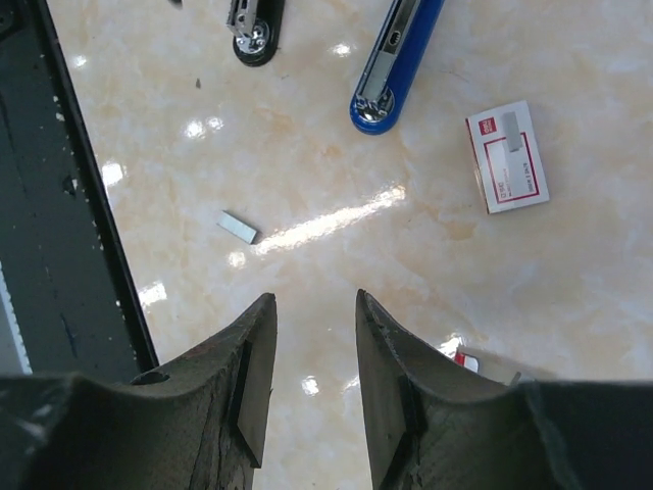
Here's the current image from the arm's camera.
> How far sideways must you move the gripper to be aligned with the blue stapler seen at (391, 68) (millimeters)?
48 mm to the right
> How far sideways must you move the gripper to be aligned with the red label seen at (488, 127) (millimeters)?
113 mm to the right
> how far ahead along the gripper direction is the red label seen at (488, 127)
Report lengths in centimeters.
15.4 cm
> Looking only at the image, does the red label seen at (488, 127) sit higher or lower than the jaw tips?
higher
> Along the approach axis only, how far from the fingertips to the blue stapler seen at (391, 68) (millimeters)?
184 mm
